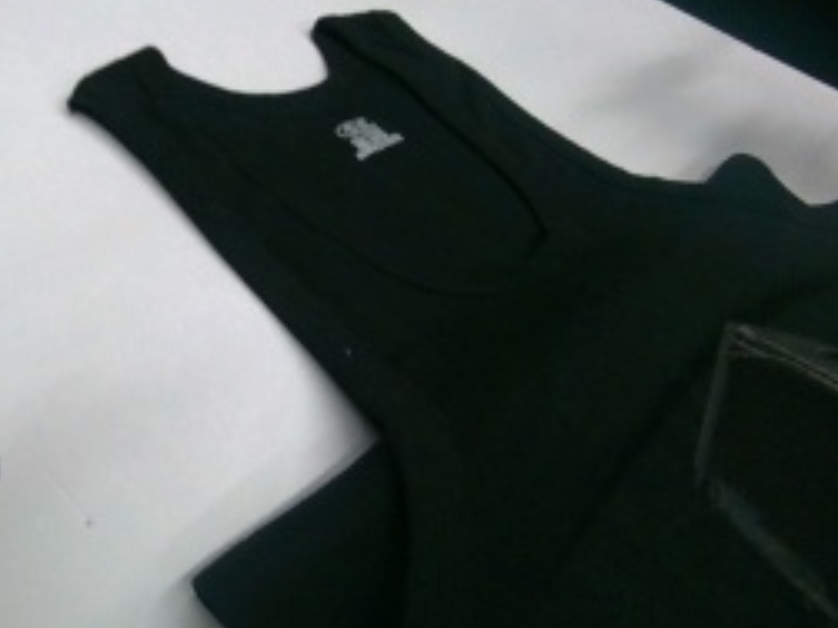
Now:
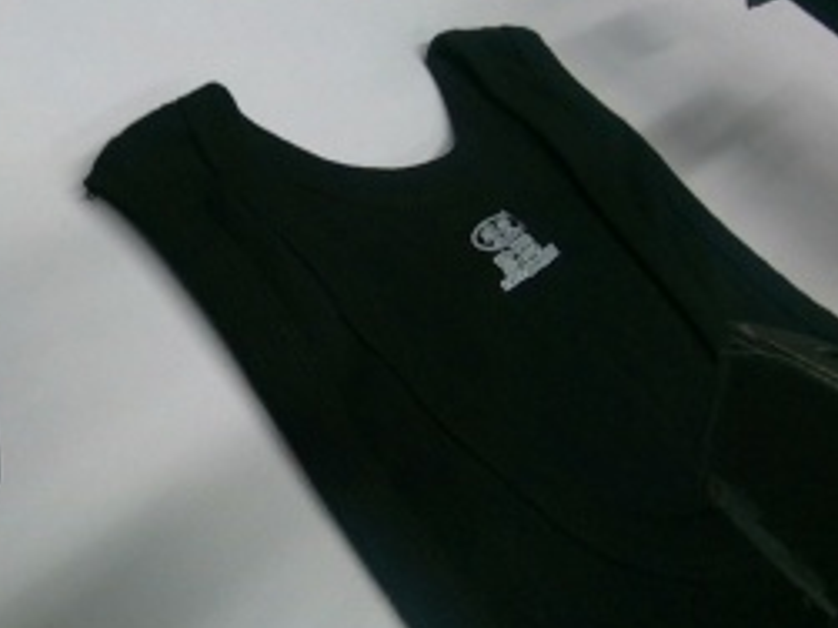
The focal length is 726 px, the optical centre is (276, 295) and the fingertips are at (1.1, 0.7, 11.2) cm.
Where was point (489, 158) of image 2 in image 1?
[352, 87]
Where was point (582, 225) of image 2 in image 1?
[422, 122]
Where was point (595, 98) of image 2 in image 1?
[439, 49]
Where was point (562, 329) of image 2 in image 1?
[400, 178]
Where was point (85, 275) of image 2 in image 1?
[73, 158]
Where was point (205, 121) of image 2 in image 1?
[145, 71]
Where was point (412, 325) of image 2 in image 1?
[288, 174]
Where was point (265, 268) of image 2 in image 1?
[186, 144]
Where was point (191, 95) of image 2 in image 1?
[136, 55]
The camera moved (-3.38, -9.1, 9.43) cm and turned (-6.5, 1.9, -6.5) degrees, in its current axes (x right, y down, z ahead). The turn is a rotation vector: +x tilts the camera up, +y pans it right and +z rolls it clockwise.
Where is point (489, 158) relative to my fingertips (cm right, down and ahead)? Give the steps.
Match in image 1: (352, 87)
Lens distortion: small
Corrected for the turn = (352, 87) rotated by (6.5, -1.9, 6.5) degrees = (359, 5)
Disparity in y = 5 - 158 = -153 px
Pixels from centre = 5 - 295 = -290 px
Depth = (focal length × move down - pixels from centre × move ahead) / disparity = (726 × (-9.1) - (-290) × 9.43) / (-153) = (-6606.6 - (-2734.7)) / (-153) = -3871.9 / (-153) = 25.3 cm
Right of the camera = (x - centre x) × depth / focal length = (489 - 276) × 25.3 / 726 = 7.4 cm
Down from the camera = (y - centre y) × depth / focal length = (158 - 295) × 25.3 / 726 = -4.8 cm
Offset = (right, down, depth) - fingertips = (7.4, -4.8, 25.3) - (1.1, 0.7, 11.2) = (6.3, -5.5, 14.1) cm
If I closed now, would that point be between the fingertips? no
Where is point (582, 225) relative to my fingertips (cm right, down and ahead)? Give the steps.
Match in image 1: (422, 122)
Lens distortion: small
Corrected for the turn = (422, 122) rotated by (6.5, -1.9, 6.5) degrees = (425, 51)
Disparity in y = 51 - 225 = -174 px
Pixels from centre = 51 - 295 = -244 px
Depth = (focal length × move down - pixels from centre × move ahead) / disparity = (726 × (-9.1) - (-244) × 9.43) / (-174) = (-6606.6 - (-2300.92)) / (-174) = -4305.68 / (-174) = 24.7 cm
Right of the camera = (x - centre x) × depth / focal length = (582 - 276) × 24.7 / 726 = 10.4 cm
Down from the camera = (y - centre y) × depth / focal length = (225 - 295) × 24.7 / 726 = -2.4 cm
Offset = (right, down, depth) - fingertips = (10.4, -2.4, 24.7) - (1.1, 0.7, 11.2) = (9.3, -3.1, 13.5) cm
If I closed now, would that point be between the fingertips? no
